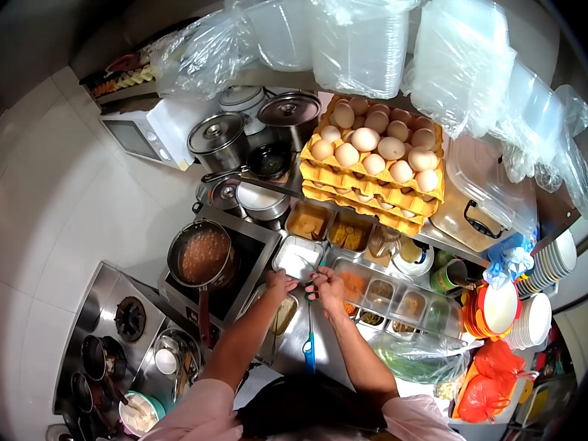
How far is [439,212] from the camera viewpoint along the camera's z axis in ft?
1.479

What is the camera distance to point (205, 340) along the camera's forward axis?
511 mm

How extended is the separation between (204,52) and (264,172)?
35.7 centimetres

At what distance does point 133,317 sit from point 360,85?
119.8cm

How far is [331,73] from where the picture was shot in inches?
8.73

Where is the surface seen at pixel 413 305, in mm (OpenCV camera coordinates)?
(449, 308, 710)

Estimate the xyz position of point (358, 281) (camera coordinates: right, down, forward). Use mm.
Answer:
(228, 209, 748)

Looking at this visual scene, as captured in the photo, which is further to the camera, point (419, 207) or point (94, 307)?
point (94, 307)

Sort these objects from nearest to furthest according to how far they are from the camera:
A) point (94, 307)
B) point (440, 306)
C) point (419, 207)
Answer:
1. point (419, 207)
2. point (440, 306)
3. point (94, 307)

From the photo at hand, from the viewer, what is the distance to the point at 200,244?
2.508 feet

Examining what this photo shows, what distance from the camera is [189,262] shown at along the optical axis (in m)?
0.733

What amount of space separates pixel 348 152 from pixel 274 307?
422 mm

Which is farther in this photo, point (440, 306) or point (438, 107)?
point (440, 306)

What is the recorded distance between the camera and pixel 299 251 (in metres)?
0.802

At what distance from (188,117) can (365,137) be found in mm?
502

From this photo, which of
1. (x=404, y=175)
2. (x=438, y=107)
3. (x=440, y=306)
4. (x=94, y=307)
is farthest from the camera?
(x=94, y=307)

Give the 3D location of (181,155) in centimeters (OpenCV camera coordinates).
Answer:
(-34.2, -20.2, 61.5)

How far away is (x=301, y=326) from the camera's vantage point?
2.441ft

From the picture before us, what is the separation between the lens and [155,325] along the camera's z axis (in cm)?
77.8

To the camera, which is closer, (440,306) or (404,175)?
(404,175)

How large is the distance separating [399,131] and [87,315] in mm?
1511

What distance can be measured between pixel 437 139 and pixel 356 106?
18.6 centimetres

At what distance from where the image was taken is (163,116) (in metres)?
0.496
